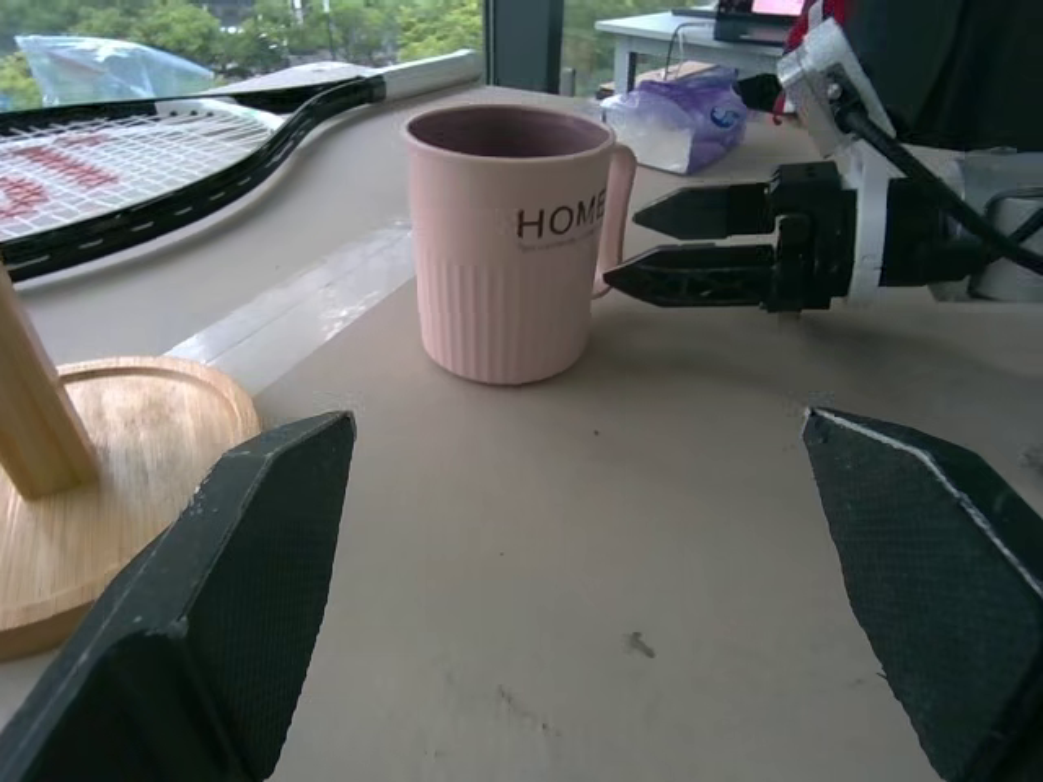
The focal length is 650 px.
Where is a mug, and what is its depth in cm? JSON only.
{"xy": [519, 188], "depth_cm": 21.7}
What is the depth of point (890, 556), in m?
0.080
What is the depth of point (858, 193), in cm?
24.3
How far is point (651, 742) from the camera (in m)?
0.155
